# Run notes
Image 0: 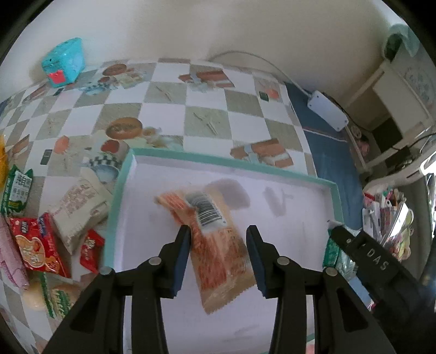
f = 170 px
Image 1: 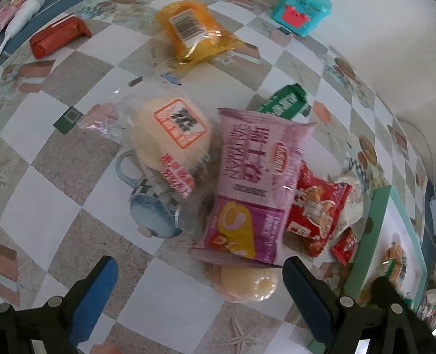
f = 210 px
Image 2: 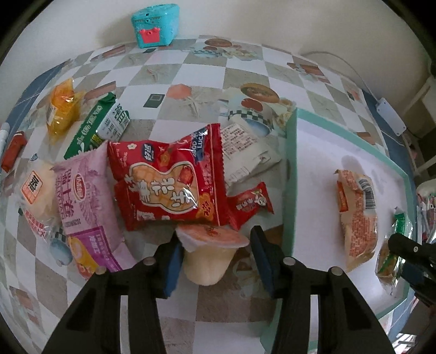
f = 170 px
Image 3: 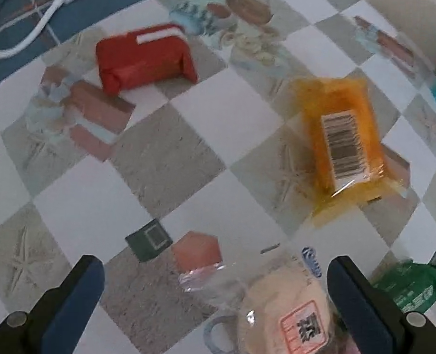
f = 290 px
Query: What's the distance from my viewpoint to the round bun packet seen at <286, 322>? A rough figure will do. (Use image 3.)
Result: It's roughly 13 cm from the lens.
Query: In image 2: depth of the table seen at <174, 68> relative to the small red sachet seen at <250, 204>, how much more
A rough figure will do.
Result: Roughly 7 cm farther from the camera.
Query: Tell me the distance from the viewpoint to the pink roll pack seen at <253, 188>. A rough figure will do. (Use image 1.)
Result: It's about 11 cm away.
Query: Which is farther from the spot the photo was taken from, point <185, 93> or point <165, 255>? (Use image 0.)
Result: Probably point <185, 93>.
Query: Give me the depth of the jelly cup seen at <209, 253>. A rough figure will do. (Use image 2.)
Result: That's 9 cm.
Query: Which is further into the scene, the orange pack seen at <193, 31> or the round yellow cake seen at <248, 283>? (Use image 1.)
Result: The orange pack sits farther back.
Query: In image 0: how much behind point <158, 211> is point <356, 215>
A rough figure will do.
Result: It's 9 cm deeper.
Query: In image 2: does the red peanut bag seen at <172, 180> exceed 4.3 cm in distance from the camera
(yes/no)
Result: Yes.
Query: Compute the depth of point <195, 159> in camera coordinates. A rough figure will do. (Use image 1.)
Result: The depth is 12 cm.
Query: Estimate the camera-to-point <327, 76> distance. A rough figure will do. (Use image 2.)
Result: 24 cm or so.
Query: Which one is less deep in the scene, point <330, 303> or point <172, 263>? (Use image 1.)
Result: That would be point <330, 303>.
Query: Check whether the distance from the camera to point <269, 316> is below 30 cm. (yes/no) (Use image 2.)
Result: Yes.
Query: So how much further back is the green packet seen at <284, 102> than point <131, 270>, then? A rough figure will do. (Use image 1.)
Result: Around 3 cm, I think.
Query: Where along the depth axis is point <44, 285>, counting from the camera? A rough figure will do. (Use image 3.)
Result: Depth: 15 cm.
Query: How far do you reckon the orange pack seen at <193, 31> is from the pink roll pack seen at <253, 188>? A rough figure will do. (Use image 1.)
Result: Estimated: 15 cm.
